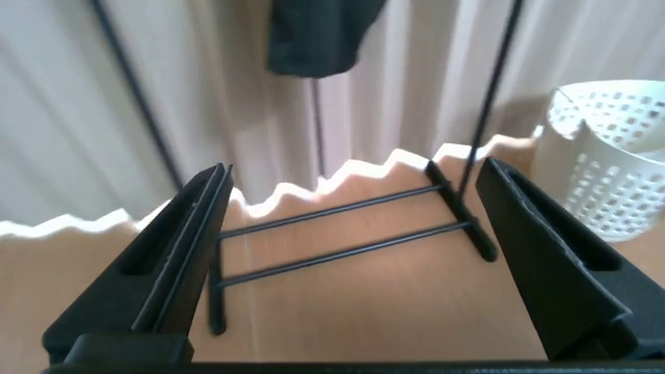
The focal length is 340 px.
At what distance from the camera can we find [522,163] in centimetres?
121.4

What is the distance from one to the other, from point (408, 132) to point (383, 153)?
0.373 feet

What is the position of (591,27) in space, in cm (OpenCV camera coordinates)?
(80.0, -48.7, 103.0)

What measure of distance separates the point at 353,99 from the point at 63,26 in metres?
0.72

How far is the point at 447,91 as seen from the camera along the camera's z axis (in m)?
1.04

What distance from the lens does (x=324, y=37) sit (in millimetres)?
384

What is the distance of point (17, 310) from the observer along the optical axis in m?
0.94

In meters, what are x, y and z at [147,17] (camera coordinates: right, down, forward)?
(-0.393, -0.367, 0.730)

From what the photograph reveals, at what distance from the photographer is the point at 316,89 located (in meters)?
0.91

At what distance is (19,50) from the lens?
0.75 meters

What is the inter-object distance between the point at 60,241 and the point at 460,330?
4.096 feet

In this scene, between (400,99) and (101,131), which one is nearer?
(101,131)

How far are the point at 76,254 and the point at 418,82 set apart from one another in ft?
3.94

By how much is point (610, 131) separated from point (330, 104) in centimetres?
87.6

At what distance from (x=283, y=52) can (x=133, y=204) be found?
90.4 centimetres

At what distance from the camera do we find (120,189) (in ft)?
3.35

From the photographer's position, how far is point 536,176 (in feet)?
3.30

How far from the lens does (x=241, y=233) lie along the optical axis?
3.474 ft

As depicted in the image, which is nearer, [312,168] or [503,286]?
[503,286]

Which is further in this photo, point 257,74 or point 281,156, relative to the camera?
point 281,156

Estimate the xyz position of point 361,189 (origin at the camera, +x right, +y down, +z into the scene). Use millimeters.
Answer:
(109, 8, 1170)
